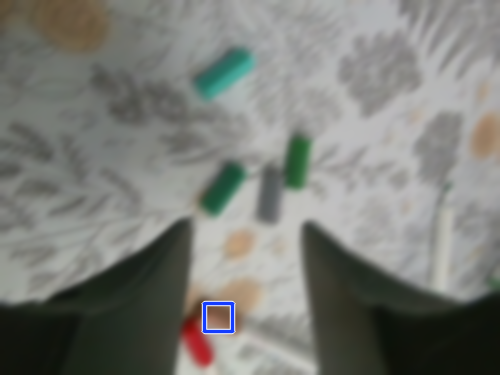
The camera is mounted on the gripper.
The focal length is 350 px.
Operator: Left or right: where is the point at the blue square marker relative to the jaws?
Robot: Left
